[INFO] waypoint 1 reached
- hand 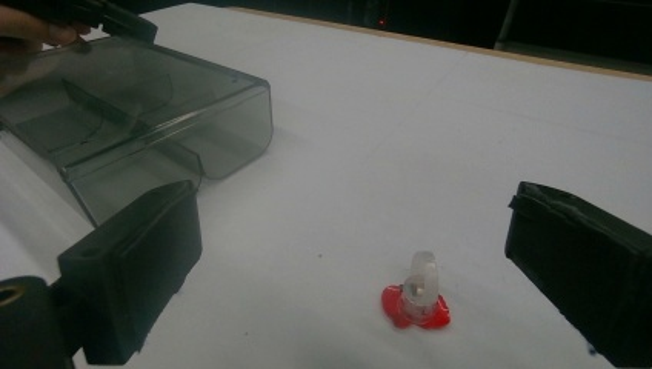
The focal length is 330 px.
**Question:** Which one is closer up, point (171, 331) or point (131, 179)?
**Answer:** Point (171, 331)

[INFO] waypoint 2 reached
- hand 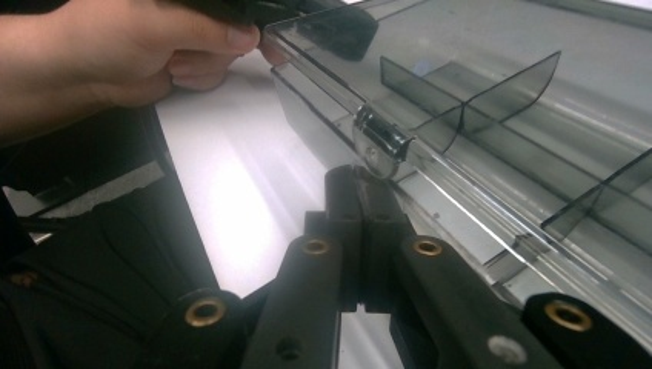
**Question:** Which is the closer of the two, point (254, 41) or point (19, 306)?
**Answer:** Point (254, 41)

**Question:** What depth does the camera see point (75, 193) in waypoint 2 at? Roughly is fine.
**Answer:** 125 centimeters

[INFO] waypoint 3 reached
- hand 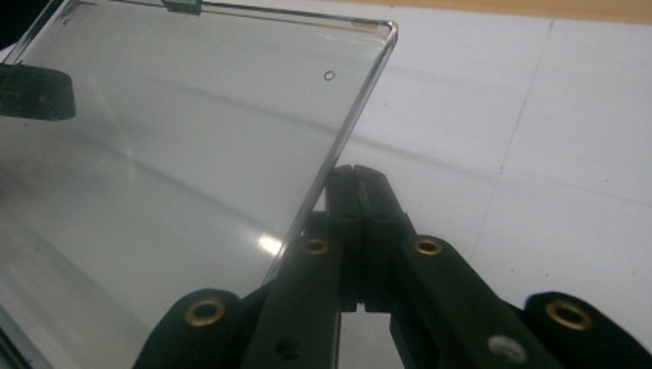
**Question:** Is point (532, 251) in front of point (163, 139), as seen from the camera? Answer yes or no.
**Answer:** Yes

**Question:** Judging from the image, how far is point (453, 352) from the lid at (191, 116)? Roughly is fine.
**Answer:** 22 centimeters

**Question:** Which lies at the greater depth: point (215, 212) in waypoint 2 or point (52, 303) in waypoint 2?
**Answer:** Point (52, 303) in waypoint 2

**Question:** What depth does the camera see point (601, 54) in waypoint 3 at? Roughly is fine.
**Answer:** 20 centimeters

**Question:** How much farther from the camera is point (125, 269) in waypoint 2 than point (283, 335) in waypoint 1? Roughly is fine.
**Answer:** 11 centimeters

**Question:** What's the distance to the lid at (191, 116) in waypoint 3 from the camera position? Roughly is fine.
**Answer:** 23 centimeters

